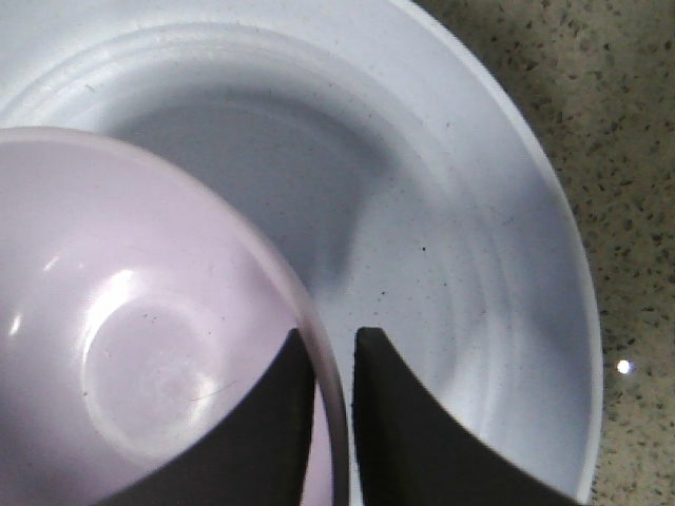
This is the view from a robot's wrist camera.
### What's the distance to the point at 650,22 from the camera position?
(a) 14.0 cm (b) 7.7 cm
(a) 14.0 cm

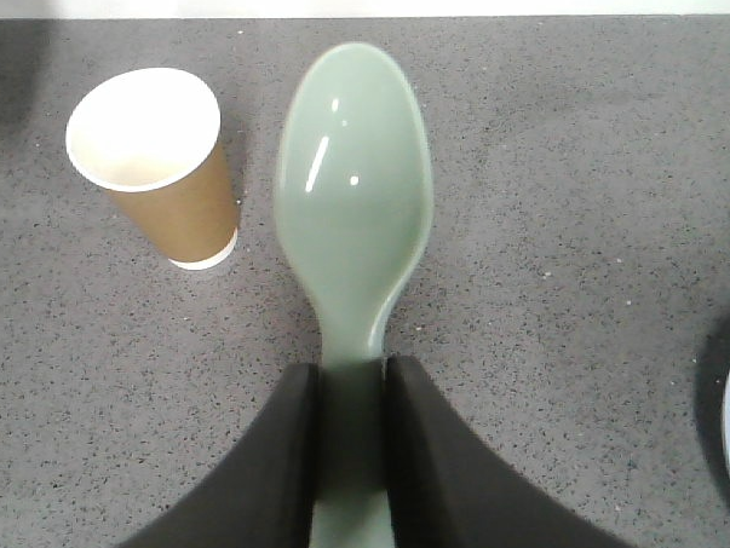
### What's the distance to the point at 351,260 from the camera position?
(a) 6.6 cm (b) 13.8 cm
(b) 13.8 cm

